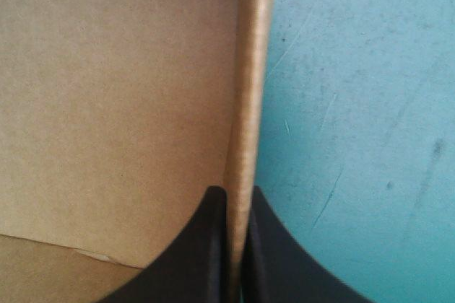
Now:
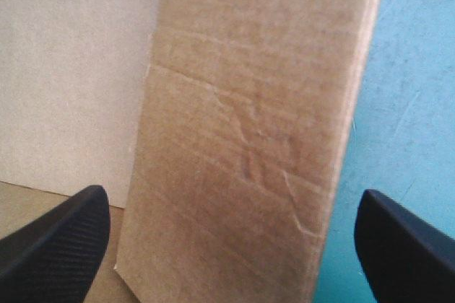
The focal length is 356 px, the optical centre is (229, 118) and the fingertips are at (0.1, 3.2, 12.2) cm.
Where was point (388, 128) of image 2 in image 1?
[315, 127]
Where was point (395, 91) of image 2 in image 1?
[317, 95]
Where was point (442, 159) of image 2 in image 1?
[362, 149]
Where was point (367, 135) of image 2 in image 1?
[298, 134]
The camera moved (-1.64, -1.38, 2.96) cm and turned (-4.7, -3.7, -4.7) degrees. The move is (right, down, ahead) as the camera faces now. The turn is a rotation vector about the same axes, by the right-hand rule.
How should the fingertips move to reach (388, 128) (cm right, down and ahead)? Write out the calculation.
Match in image 1: (315, 127)
Lens distortion: small
Corrected for the turn = (315, 127) rotated by (4.7, 3.7, 4.7) degrees = (340, 106)
Disparity in x = 340 - 388 = -48 px
Pixels from centre = 340 - 229 = 111 px
Depth = (focal length · move right - pixels from centre · move ahead) / disparity = (356 · (-1.64) - 111 · 2.96) / (-48) = (-583.84 - 328.56) / (-48) = -912.4 / (-48) = 19.0 cm
Right of the camera = (x - centre x) · depth / focal length = (388 - 229) · 19.0 / 356 = 8.5 cm
Down from the camera = (y - centre y) · depth / focal length = (128 - 118) · 19.0 / 356 = 0.5 cm
From the fingertips = (right, down, depth) - fingertips = (8.5, 0.5, 19.0) - (0.1, 3.2, 12.2) = (8.4, -2.7, 6.8) cm
Is that point where the fingertips would close? no
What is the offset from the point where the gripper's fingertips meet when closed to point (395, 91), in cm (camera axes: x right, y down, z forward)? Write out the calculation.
Match in image 1: (317, 95)
Lens distortion: small
Corrected for the turn = (317, 95) rotated by (4.7, 3.7, 4.7) degrees = (345, 73)
Disparity in x = 345 - 395 = -50 px
Pixels from centre = 345 - 229 = 116 px
Depth = (focal length · move right - pixels from centre · move ahead) / disparity = (356 · (-1.64) - 116 · 2.96) / (-50) = (-583.84 - 343.36) / (-50) = -927.2 / (-50) = 18.5 cm
Right of the camera = (x - centre x) · depth / focal length = (395 - 229) · 18.5 / 356 = 8.6 cm
Down from the camera = (y - centre y) · depth / focal length = (91 - 118) · 18.5 / 356 = -1.4 cm
From the fingertips = (right, down, depth) - fingertips = (8.6, -1.4, 18.5) - (0.1, 3.2, 12.2) = (8.5, -4.6, 6.3) cm
Is that point where the fingertips would close? no
